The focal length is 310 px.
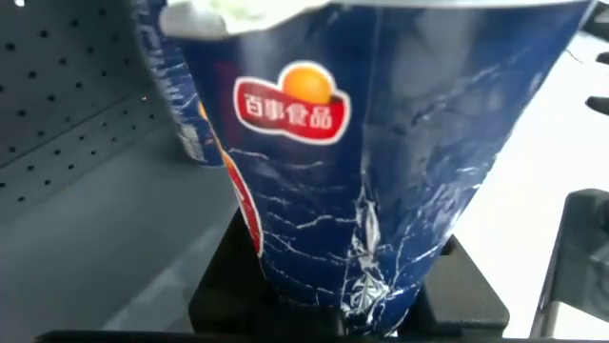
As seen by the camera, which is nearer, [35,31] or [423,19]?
[423,19]

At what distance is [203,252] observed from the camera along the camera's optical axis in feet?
0.987

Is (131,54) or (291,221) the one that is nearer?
(291,221)

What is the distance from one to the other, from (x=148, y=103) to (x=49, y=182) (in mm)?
126

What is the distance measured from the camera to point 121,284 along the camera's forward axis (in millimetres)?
278

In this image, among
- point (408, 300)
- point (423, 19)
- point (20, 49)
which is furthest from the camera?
point (20, 49)

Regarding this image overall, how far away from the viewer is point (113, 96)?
318 mm

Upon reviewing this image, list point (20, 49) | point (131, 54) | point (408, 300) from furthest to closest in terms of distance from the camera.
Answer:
point (131, 54) → point (20, 49) → point (408, 300)

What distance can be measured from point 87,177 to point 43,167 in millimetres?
45

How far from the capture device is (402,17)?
0.033m

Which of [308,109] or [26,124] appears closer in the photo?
[308,109]

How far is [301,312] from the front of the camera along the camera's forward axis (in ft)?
0.202

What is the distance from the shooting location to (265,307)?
0.064 metres

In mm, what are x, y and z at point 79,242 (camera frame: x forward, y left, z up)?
(298, 213, -60)

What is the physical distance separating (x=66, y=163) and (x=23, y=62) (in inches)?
4.11

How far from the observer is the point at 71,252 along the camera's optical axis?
0.956 ft

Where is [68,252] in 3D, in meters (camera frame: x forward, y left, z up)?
(0.291, 0.218, -0.069)

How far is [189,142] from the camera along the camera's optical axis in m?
0.321

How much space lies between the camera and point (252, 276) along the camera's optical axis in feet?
0.225

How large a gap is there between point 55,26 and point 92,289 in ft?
0.723

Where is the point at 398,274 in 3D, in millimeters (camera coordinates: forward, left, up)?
(55, -17, -17)

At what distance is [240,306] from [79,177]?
35.7cm

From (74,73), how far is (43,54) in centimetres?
2.7
